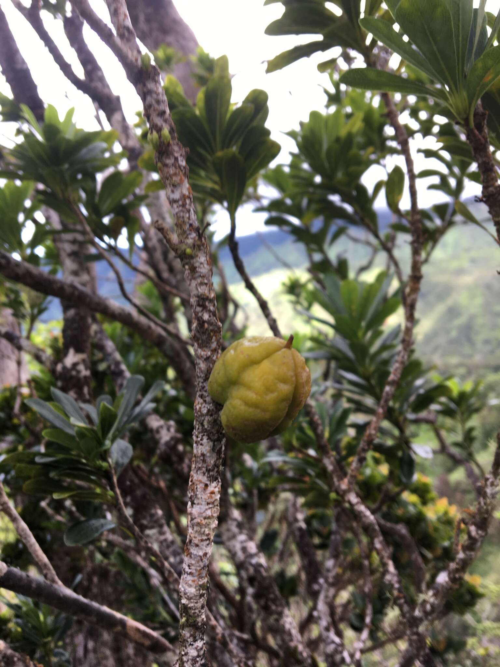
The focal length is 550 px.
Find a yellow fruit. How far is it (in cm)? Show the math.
Pixel: (258, 387)
Edges: (237, 440), (279, 339)
Span in the image = √((279 - 237)² + (440 - 339)²) = 109 px
True span ≈ 4.1 cm
Depth = focal length × true span / span in the image = 550 × 4.1 / 109 = 20.7 cm
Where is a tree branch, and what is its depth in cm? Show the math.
Pixel: (201, 327)
Edges: (121, 0), (205, 663)
Span in the image = √((205 - 121)² + (663 - 0)²) = 668 px
True span ≈ 27.2 cm
Depth = focal length × true span / span in the image = 550 × 27.2 / 668 = 22.4 cm
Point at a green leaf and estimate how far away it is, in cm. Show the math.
Pixel: (387, 83)
Edges: (342, 75), (446, 96)
Span in the image = √((446 - 342)² + (96 - 75)²) = 106 px
True span ≈ 5.7 cm
Depth = focal length × true span / span in the image = 550 × 5.7 / 106 = 29.6 cm
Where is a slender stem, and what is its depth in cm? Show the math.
Pixel: (409, 298)
Edges: (351, 485), (391, 98)
Span in the image = √((391 - 351)² + (485 - 98)²) = 389 px
True span ≈ 27.1 cm
Depth = focal length × true span / span in the image = 550 × 27.1 / 389 = 38.3 cm
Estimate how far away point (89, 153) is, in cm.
42.5
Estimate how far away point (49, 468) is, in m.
0.34
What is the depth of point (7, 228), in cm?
46.6
